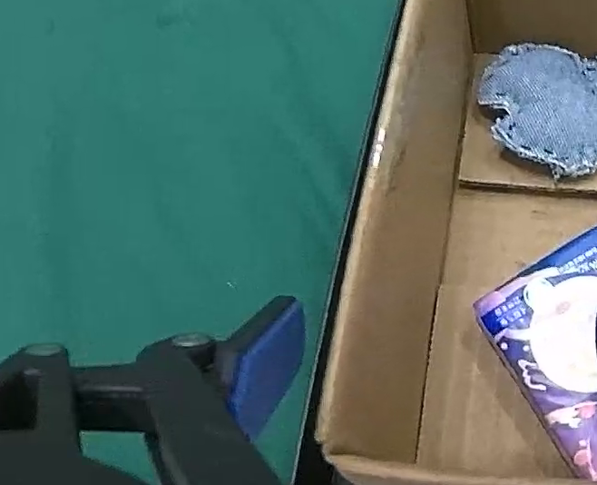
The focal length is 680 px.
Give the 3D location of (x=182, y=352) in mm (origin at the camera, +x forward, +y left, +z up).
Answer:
(103, 18, -17)

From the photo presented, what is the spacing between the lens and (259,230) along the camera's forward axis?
0.281m

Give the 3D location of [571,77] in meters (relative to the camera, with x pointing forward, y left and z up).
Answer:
(0.224, -0.098, 0.059)

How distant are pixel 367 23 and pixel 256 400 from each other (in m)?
0.241

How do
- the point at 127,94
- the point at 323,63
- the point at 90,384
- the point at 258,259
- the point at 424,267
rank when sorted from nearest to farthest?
the point at 90,384 → the point at 424,267 → the point at 258,259 → the point at 323,63 → the point at 127,94

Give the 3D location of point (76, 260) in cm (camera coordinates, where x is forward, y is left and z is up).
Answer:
(30.9, 10.6, -1.1)

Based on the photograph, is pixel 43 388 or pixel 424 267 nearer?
pixel 43 388

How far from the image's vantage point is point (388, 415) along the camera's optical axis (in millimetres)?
174

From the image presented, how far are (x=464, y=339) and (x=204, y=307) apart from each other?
0.110 m

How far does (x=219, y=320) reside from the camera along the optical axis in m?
0.270

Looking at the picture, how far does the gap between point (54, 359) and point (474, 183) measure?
0.577ft

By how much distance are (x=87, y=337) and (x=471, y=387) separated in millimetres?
169

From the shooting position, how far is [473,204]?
23.7 centimetres

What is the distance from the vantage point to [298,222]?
0.276 metres

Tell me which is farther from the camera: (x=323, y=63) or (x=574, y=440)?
(x=323, y=63)

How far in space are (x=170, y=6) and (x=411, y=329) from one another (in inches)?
10.12

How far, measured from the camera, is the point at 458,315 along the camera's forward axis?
0.719 feet

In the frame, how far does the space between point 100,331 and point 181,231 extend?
0.058 meters

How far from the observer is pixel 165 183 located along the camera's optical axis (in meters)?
0.310

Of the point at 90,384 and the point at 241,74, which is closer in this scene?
the point at 90,384

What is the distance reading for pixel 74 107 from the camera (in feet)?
1.166

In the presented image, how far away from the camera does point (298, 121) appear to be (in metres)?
0.299

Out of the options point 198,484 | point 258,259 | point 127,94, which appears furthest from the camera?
point 127,94
